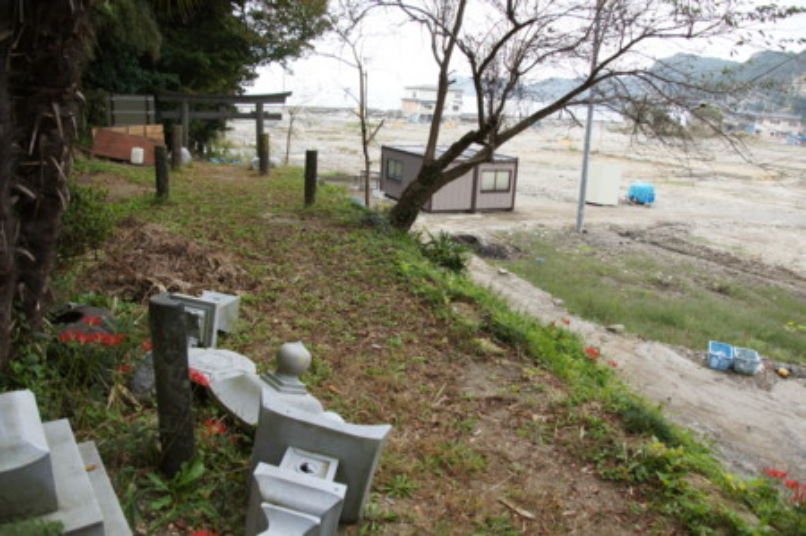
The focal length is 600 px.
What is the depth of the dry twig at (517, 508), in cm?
242.9
